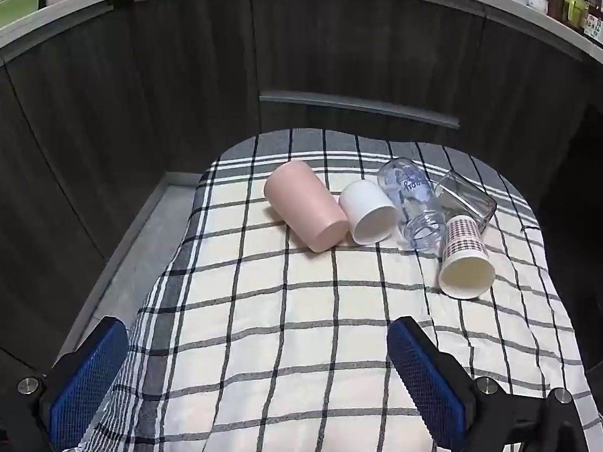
Using depth, how far is the black-and-white checked cloth at pixel column 259, row 419 from the white cup at pixel column 370, row 211? I need it in mm.
256 mm
Does a 27 mm opening suffice to grasp the pink cup at pixel column 296, row 193 across its width?
no
Please tell me whether the white cup at pixel column 370, row 211 or the black-and-white checked cloth is farther from the camera.
the white cup
Guess how far the pink cup at pixel column 296, row 193 is from the lens. I need it in mm.
377 mm
